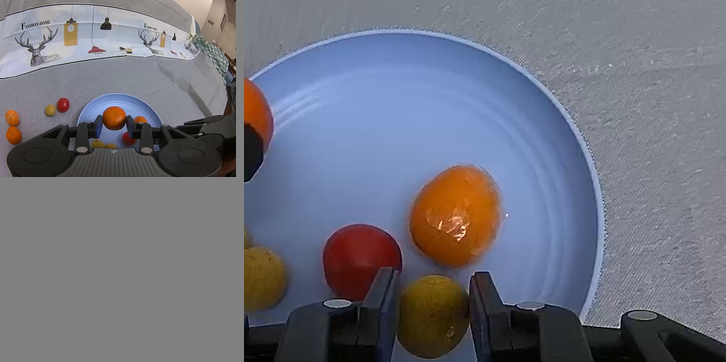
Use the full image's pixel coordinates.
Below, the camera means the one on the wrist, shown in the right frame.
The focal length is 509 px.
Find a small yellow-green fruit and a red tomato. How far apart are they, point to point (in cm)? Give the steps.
Small yellow-green fruit: pixel (432, 316), depth: about 13.3 cm
Red tomato: pixel (360, 260), depth: about 19.4 cm
Gap in the image plane: about 2.8 cm
Depth gap = 19.4 - 13.3 = 6.1 cm
Straight-line distance = sqrt(gap in the image plane^2 + depth gap^2) = sqrt(2.8^2 + 6.1^2) = 6.7 cm
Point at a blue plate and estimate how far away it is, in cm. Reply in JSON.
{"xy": [549, 144], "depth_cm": 21.7}
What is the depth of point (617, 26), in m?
0.264
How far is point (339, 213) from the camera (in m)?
0.231
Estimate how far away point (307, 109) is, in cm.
25.6
